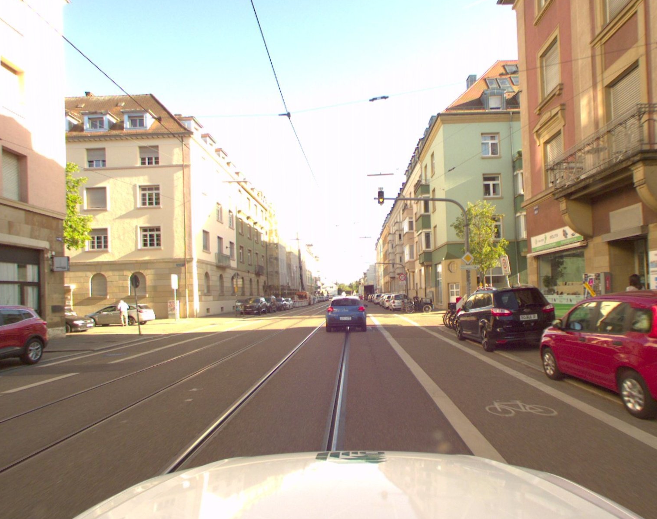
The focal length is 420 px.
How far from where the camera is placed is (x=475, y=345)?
12267 mm

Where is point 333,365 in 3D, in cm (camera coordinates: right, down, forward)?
(12, 229, 904)

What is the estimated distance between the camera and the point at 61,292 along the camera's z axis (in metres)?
18.6

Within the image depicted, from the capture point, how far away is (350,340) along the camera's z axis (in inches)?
553

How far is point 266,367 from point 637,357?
6.64 m

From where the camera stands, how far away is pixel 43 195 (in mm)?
17852

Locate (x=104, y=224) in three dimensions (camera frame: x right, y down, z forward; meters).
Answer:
(-17.74, -2.61, 34.51)

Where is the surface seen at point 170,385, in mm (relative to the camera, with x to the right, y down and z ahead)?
(-2854, 2273, 7606)

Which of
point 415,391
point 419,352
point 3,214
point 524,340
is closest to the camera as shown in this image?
point 415,391

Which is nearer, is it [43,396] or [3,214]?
[43,396]

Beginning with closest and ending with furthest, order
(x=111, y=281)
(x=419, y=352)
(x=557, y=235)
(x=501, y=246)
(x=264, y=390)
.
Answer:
(x=264, y=390) → (x=419, y=352) → (x=557, y=235) → (x=501, y=246) → (x=111, y=281)

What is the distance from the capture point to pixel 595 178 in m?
10.7

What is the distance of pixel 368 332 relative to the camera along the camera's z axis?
16643 mm

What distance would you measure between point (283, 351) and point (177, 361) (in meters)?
2.75

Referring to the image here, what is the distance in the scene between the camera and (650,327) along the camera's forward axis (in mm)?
4852

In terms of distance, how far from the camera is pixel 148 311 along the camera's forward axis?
2872 centimetres

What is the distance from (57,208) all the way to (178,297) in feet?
52.2

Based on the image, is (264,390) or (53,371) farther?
(53,371)

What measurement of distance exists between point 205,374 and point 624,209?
1120 cm

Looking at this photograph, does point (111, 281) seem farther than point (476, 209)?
Yes

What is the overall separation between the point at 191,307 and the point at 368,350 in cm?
2528

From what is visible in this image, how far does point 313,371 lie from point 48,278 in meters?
14.8

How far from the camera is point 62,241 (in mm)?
18868
